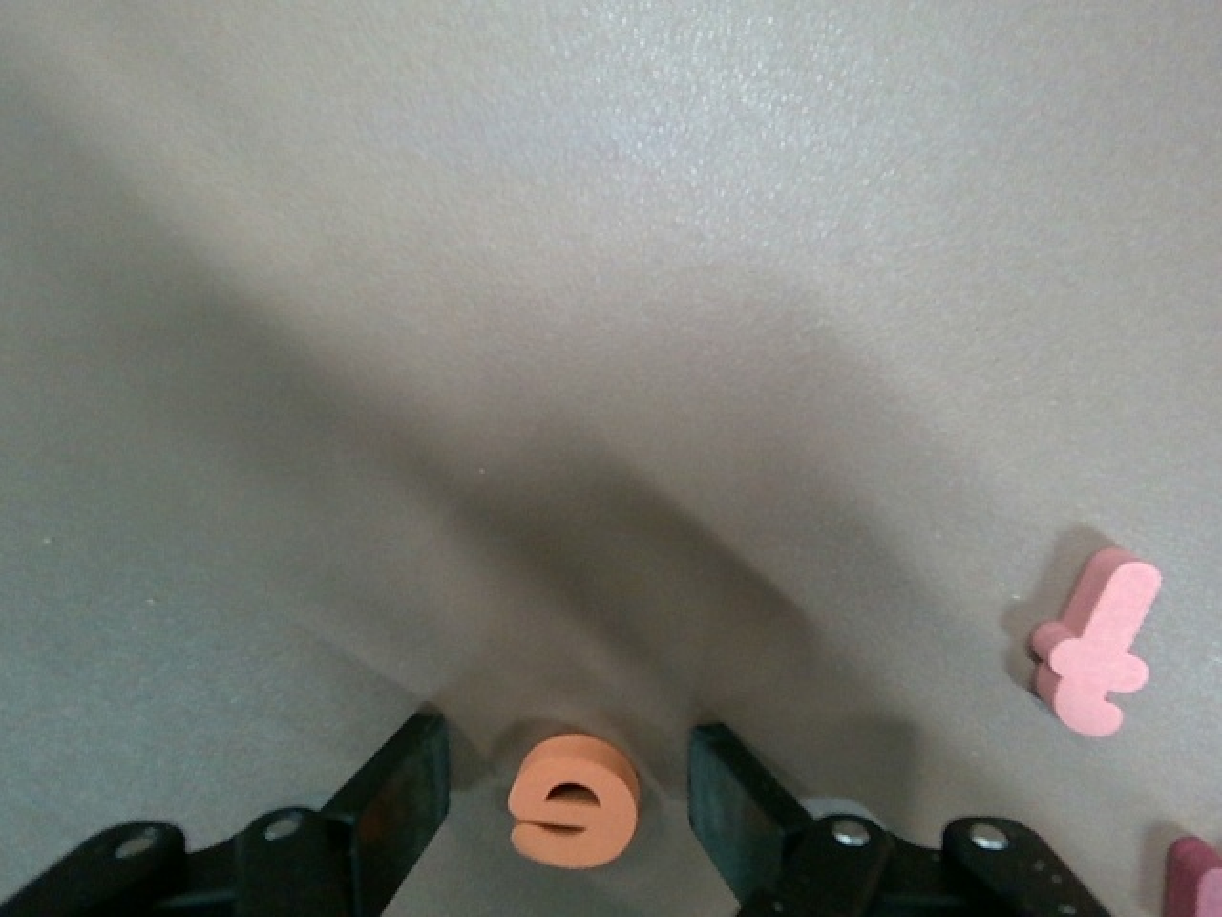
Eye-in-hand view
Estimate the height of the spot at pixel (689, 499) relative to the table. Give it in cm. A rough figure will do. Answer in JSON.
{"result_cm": 0}
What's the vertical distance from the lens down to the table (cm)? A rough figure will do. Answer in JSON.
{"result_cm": 13}
